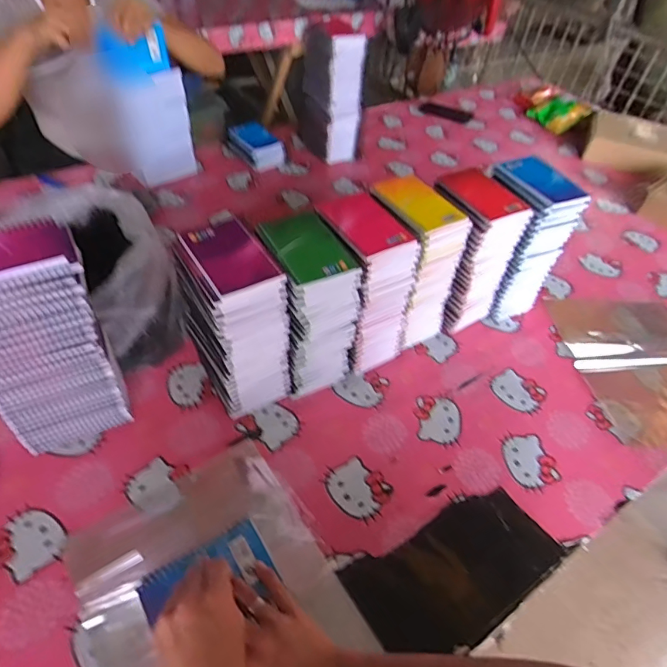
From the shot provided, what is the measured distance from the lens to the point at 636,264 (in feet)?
3.40

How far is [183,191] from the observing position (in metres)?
1.09

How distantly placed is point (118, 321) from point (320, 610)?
47.7cm

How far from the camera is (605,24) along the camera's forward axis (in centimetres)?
169.0

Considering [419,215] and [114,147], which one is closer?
[419,215]

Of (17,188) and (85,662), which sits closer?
(85,662)

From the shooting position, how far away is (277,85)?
8.000ft

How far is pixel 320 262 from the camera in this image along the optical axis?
55.9 centimetres

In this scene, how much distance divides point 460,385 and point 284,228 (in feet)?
1.29

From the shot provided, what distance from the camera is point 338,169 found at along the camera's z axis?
1212 mm

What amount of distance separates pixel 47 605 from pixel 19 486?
0.16 metres

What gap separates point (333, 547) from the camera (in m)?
0.57

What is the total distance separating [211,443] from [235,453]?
0.127 ft

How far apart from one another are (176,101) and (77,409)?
2.483 ft

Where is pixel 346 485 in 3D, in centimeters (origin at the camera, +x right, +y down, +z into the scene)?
(1.7, 20.8, 62.8)

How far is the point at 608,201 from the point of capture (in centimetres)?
122.4

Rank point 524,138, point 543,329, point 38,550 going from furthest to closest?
1. point 524,138
2. point 543,329
3. point 38,550

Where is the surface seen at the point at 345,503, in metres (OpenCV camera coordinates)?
(0.016, 0.227, 0.612)

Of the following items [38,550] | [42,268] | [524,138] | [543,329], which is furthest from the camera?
[524,138]

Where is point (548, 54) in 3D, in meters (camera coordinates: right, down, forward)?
(0.823, -1.068, 1.753)

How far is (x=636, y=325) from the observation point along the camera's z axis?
35.05 inches

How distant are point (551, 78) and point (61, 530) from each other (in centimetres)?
206.6

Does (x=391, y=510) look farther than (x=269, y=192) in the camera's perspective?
No
